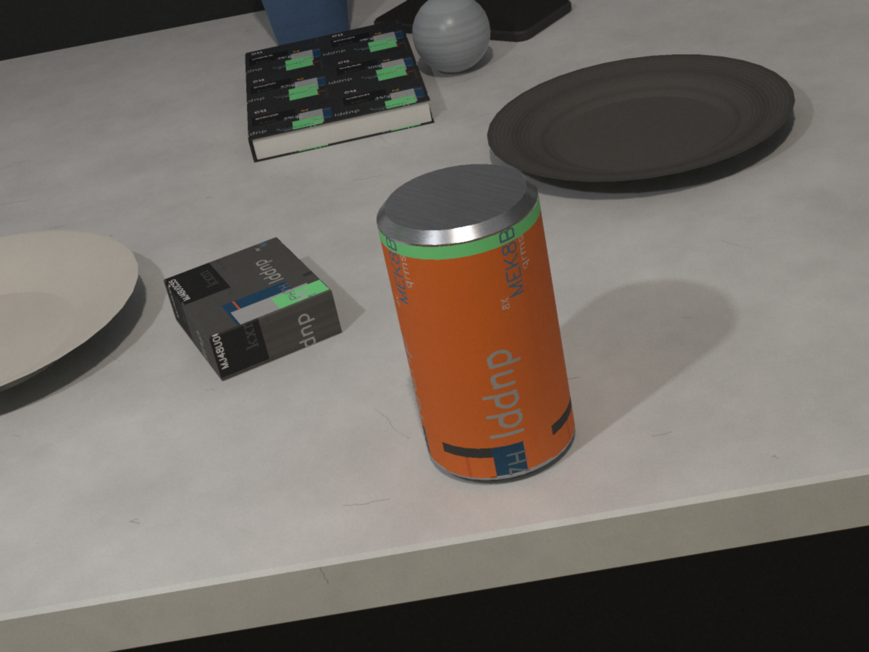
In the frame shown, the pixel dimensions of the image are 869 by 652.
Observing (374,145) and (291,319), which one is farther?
(374,145)

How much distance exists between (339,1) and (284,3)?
0.046m

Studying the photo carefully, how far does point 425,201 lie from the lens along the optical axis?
1.836ft

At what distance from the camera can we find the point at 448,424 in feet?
1.910

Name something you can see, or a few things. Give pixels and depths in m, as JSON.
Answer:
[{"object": "book", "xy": [333, 90], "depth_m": 0.988}, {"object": "plate", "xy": [641, 117], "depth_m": 0.884}]

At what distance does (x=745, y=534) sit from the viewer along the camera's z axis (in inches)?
22.51

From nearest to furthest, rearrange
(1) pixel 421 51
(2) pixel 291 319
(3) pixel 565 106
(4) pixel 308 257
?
(2) pixel 291 319
(4) pixel 308 257
(3) pixel 565 106
(1) pixel 421 51

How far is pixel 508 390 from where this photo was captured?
568 mm

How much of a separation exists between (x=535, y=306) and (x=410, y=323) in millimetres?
51

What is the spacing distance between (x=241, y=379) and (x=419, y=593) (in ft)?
0.578

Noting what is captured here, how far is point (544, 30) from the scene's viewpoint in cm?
106.7

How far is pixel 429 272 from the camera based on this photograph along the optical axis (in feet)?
1.778

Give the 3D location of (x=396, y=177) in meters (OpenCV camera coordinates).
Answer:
(-0.024, -0.094, 0.884)

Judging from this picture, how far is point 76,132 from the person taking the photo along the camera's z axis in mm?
1062

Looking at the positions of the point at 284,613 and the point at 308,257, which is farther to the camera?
the point at 308,257

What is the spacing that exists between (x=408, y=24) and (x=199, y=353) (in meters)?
0.467

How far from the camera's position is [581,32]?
41.31 inches

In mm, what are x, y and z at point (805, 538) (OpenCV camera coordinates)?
(420, 240, 1577)
